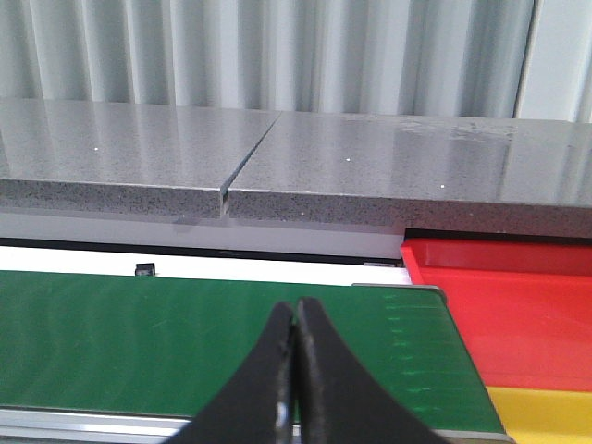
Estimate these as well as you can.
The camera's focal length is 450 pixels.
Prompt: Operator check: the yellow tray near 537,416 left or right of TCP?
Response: Right

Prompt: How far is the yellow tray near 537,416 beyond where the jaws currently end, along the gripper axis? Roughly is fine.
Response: Around 16 centimetres

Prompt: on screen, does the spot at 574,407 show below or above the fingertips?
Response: Below

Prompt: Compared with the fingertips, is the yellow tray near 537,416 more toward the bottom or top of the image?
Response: Bottom

